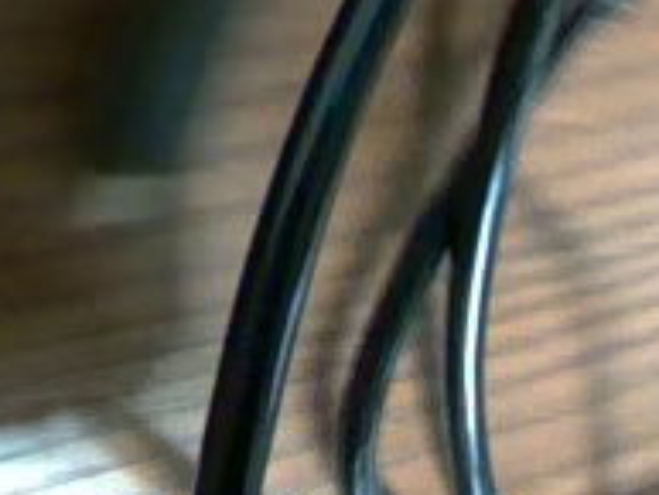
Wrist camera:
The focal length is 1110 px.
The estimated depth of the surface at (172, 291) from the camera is 4.3 inches.
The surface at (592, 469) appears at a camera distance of 6.0 inches.
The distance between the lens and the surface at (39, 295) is 4.0 inches.
